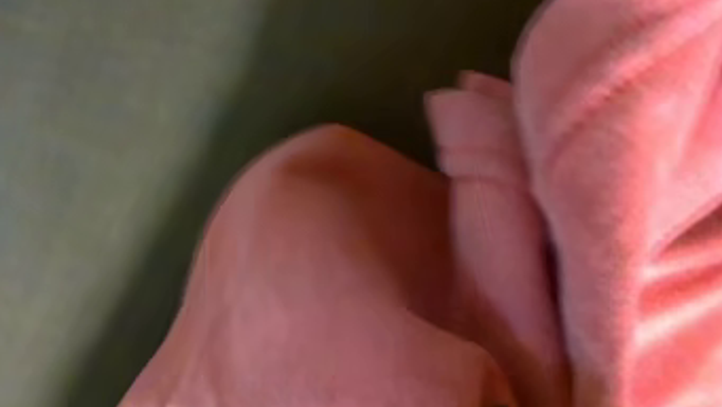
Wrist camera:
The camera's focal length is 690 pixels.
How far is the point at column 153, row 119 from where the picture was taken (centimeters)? 19.5
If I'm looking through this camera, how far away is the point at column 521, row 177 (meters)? 0.154
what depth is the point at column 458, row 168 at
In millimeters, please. 161
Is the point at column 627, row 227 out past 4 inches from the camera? Yep
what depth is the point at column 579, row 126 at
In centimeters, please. 13.9
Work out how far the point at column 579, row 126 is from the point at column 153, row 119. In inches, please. 4.5
